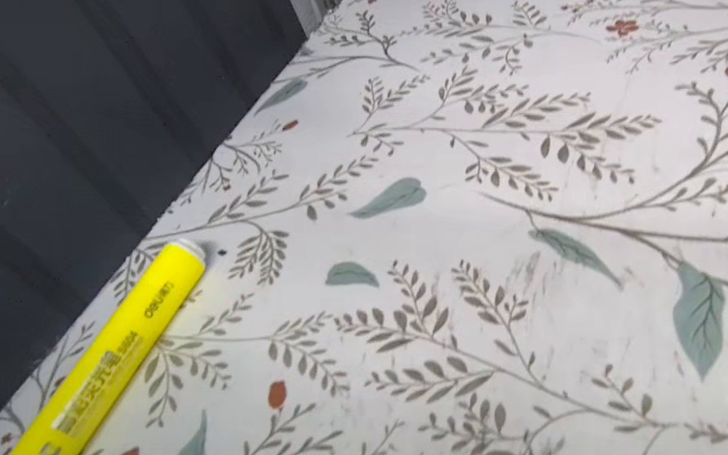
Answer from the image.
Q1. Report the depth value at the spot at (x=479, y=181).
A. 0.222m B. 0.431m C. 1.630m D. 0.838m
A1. A

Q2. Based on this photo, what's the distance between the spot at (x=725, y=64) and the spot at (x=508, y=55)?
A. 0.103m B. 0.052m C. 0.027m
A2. A

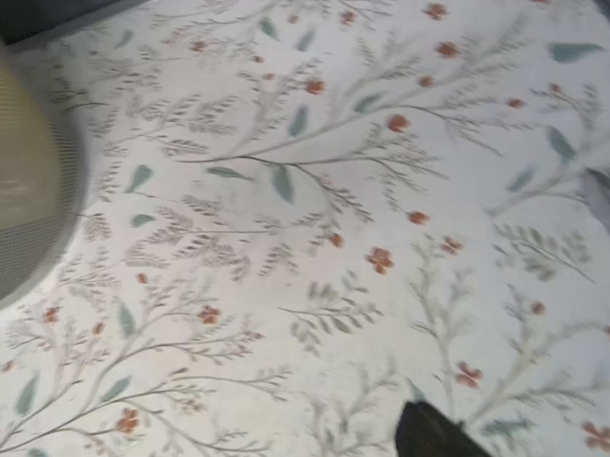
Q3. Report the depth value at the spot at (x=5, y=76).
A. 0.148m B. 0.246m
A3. B

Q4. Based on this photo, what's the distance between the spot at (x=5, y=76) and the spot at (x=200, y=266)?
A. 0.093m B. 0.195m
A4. B

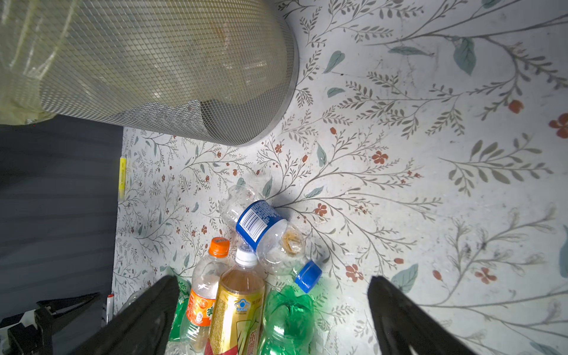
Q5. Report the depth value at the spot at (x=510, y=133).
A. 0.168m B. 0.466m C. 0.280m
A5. A

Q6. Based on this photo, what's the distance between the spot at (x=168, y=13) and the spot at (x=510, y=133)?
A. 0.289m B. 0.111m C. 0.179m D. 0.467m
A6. A

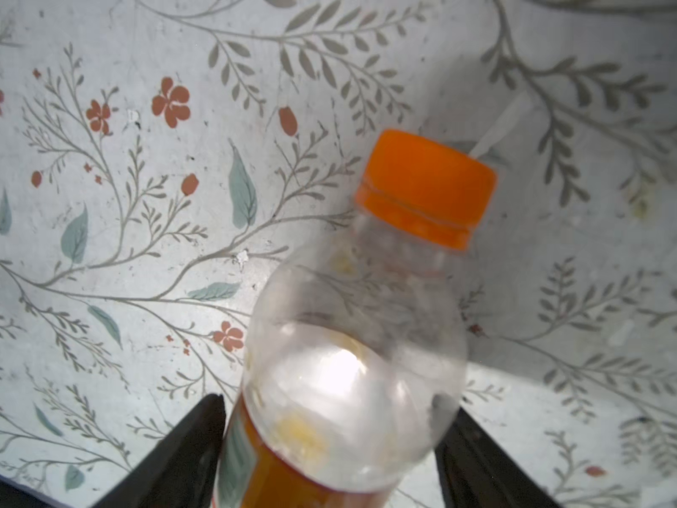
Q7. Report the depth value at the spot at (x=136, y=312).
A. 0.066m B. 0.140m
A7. B

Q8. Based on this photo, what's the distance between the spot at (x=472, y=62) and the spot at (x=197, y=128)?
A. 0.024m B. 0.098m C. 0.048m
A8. B

